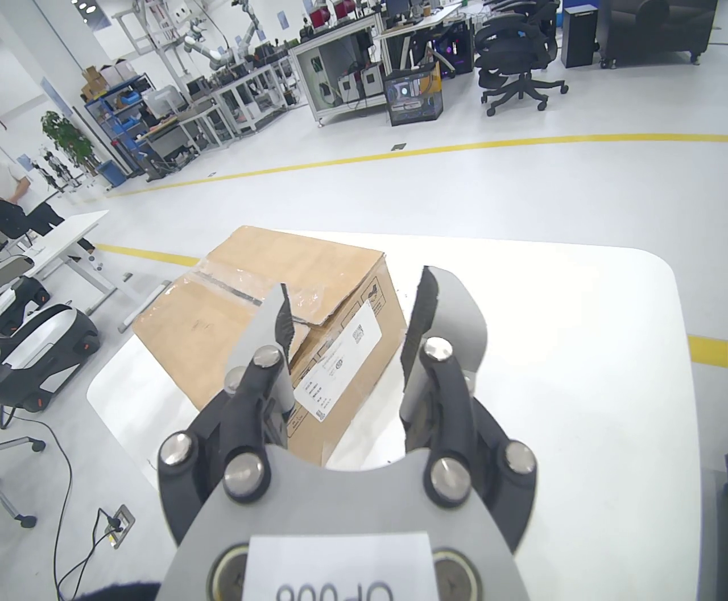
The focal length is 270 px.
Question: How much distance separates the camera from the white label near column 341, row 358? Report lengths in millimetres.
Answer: Roughly 304 millimetres from the viewpoint.

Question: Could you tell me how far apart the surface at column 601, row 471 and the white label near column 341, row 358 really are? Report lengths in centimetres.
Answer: My estimate is 28.5 centimetres.

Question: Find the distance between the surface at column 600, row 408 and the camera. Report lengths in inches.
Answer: Close to 10.9 inches.

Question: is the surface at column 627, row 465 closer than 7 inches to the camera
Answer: No

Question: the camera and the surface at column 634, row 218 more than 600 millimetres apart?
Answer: Yes

